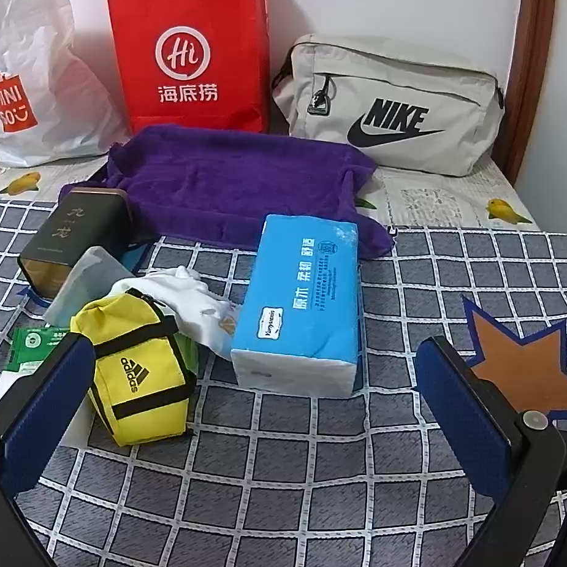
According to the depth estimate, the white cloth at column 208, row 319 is 27.1 cm from the camera.
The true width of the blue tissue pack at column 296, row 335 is 8.4 cm.
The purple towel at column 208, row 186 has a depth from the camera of 49.6 cm.
